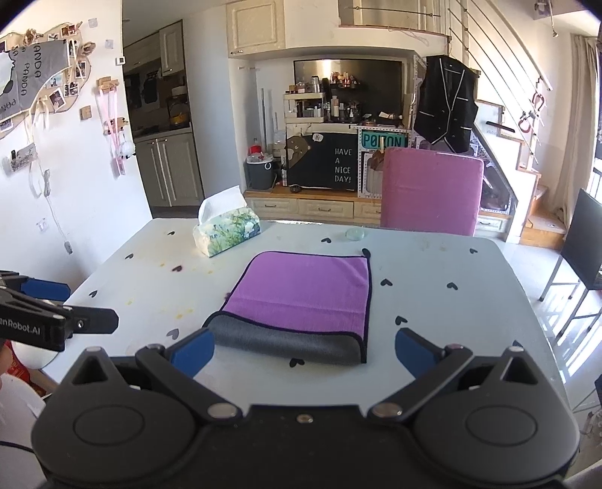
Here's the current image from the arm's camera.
(1) Considering only the tissue pack at (x=235, y=226) and the grey underside at (x=230, y=331), is the tissue pack at (x=235, y=226) in the foreground or the background?
[A] the foreground
[B] the background
Solution: B
(2) If the camera moved only as far as the tissue pack at (x=235, y=226) is away, would it still fall short of the grey underside at (x=230, y=331)?
[A] yes
[B] no
Solution: B
